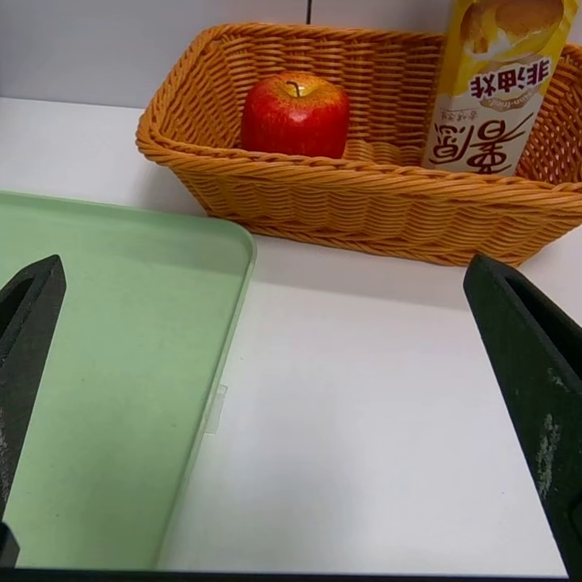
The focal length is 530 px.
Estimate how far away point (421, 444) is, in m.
0.282
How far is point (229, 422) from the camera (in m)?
0.296
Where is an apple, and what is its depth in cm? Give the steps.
Pixel: (297, 106)
Edge pixels: (244, 108), (349, 119)
Size in pixels = sqrt((349 - 244)^2 + (119 - 108)^2) = 106 px
Real size: about 7.4 cm
Depth = focal length * real size / size in pixels = 530 * 7.4 / 106 = 37.0 cm
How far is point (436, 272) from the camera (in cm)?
37.3
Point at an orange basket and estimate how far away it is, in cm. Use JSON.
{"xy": [365, 203], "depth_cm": 32.7}
